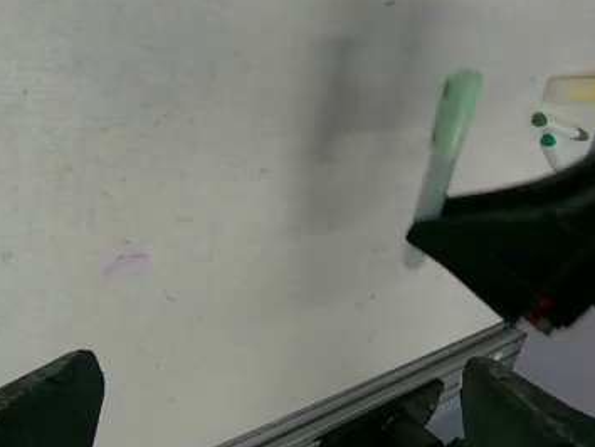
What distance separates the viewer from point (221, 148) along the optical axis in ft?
1.25

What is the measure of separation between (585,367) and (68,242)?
2.367 feet

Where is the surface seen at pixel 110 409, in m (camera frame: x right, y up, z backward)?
(-0.120, -0.118, -0.411)

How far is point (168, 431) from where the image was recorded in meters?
0.46

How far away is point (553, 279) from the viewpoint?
348 mm

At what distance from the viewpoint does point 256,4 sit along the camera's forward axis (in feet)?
1.16

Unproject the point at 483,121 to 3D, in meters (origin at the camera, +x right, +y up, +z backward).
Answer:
(0.156, 0.084, -0.565)

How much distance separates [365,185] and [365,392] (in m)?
0.25

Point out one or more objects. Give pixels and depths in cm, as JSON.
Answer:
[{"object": "white table", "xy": [29, 88], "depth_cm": 29.1}]

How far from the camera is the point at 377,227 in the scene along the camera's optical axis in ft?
1.73

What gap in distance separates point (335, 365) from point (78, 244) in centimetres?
30.6

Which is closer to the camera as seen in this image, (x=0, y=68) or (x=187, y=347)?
(x=0, y=68)

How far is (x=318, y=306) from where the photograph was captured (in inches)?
20.53

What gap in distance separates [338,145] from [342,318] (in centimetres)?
16.9

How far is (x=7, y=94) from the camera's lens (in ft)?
0.94

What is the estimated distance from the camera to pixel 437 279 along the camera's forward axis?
645 millimetres

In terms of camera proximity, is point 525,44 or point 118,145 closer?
point 118,145

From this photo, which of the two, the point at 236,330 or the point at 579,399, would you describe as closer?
the point at 236,330
